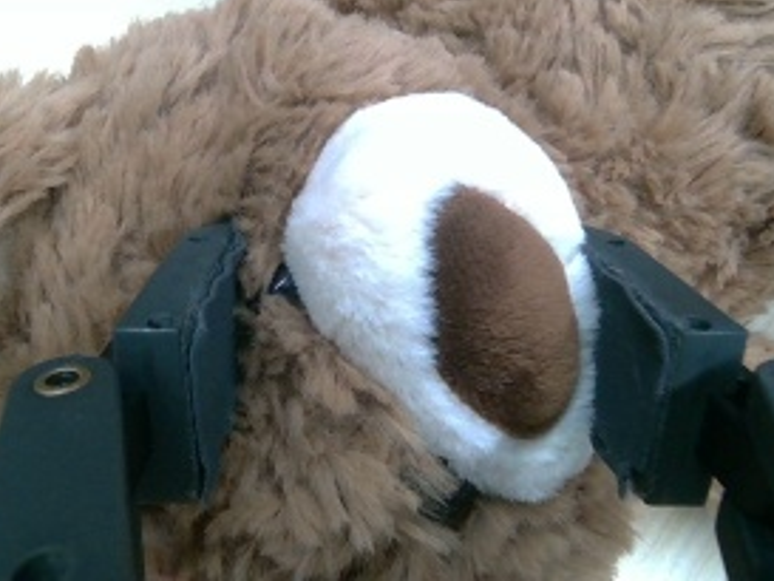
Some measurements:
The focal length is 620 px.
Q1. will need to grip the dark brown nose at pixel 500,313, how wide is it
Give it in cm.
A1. 1.9 centimetres

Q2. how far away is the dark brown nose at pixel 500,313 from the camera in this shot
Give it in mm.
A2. 85 millimetres

